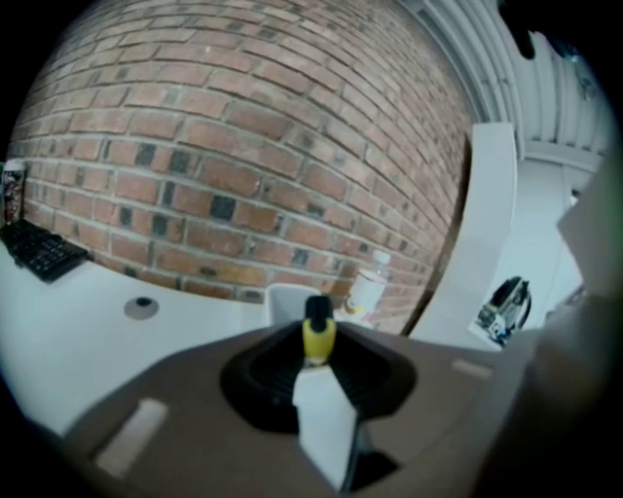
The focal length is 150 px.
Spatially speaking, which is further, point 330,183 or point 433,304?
point 433,304

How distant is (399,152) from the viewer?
13.46 inches

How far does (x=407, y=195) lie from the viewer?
1.314 ft

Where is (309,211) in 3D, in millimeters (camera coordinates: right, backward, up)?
(-7, -295, 77)

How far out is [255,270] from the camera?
28.6 cm

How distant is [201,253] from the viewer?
0.770 feet

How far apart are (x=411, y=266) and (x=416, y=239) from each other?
11.6cm

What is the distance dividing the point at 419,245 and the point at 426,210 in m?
0.141

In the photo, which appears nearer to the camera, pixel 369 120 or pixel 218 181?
pixel 218 181

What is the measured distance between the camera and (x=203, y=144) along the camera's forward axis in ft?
0.598

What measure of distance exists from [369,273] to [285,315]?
198mm

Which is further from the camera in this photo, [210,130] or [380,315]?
[380,315]

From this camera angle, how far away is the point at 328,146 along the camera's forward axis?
0.266 m

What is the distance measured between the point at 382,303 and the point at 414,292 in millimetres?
253

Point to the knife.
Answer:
[319, 337]

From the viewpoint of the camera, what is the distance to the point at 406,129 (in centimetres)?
32.8

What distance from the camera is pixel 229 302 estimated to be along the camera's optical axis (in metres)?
0.248

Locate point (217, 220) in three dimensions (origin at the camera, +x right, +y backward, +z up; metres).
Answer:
(-0.167, -0.231, 0.051)
